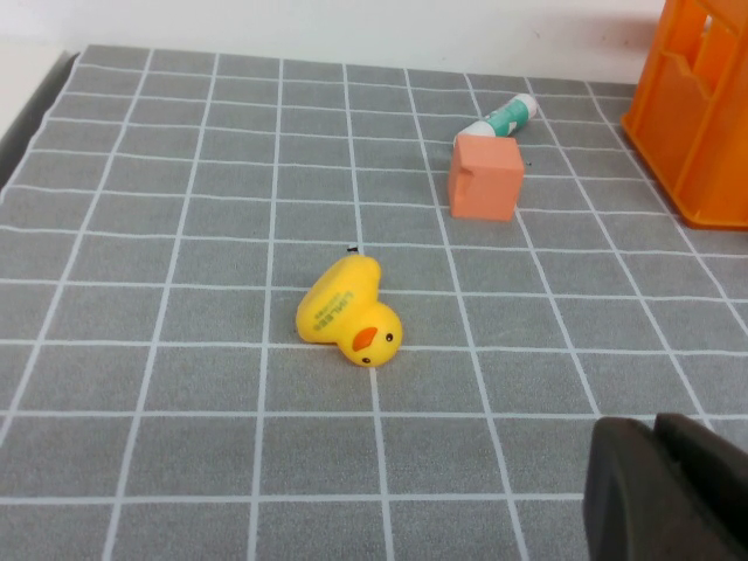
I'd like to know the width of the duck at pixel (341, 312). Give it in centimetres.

roughly 4.5 centimetres

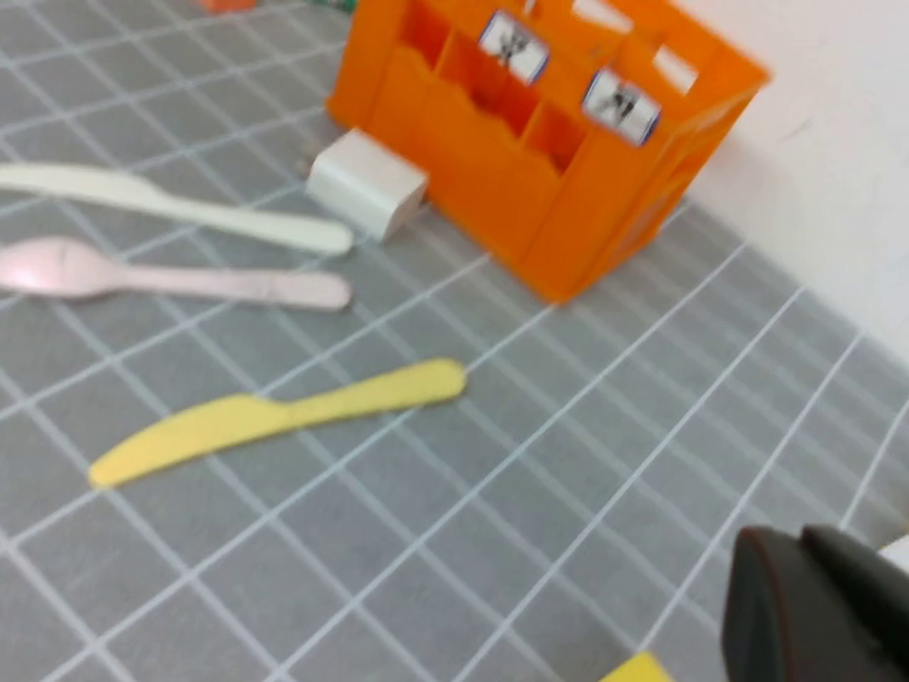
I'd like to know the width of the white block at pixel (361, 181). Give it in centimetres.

roughly 6.1 centimetres

